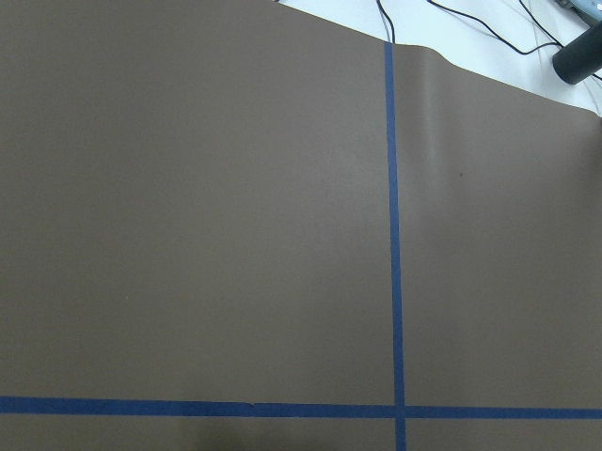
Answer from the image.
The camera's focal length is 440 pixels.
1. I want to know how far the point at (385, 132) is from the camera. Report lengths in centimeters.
46.3 centimeters
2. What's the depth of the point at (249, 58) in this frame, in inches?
16.7 inches
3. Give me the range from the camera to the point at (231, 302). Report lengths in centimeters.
35.0 centimeters
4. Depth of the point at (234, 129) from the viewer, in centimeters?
39.7 centimeters
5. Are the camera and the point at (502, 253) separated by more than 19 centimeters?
yes
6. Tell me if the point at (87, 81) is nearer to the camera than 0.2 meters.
no
